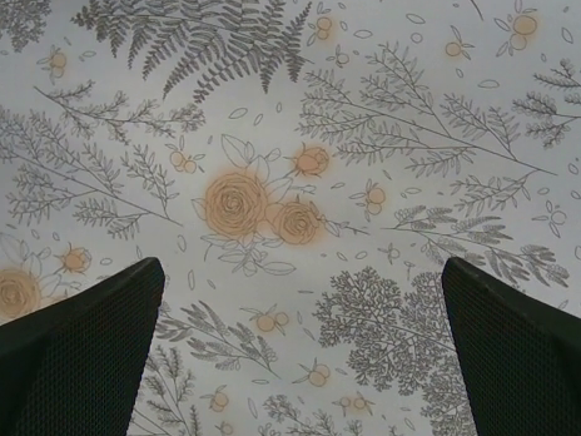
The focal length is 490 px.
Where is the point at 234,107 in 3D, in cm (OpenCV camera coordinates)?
(-3.5, -7.0, 30.9)

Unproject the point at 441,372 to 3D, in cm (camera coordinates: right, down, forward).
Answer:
(9.2, 9.5, 30.0)

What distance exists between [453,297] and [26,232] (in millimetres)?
304

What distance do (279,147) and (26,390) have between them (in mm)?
240

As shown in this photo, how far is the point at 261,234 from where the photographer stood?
312mm

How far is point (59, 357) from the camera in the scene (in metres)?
0.089

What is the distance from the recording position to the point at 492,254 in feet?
0.948

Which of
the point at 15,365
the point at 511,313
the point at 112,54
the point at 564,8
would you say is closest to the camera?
the point at 15,365

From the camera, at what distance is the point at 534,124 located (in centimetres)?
27.9

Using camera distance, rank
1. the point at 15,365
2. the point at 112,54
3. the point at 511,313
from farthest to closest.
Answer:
the point at 112,54 > the point at 511,313 > the point at 15,365

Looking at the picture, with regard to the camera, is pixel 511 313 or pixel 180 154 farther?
pixel 180 154

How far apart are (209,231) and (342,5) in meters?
0.162

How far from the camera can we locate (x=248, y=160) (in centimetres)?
31.0

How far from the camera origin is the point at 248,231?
314mm

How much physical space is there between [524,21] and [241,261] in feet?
0.728

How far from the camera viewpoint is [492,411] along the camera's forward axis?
0.110m

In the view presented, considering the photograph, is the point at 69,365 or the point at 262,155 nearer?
the point at 69,365

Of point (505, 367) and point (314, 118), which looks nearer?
point (505, 367)

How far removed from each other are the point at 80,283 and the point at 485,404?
0.952 feet

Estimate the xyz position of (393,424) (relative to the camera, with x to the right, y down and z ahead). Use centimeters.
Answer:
(6.5, 12.8, 30.7)

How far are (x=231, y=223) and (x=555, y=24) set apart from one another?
22.6 centimetres

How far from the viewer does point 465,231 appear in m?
0.291

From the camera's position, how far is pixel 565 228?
0.281m
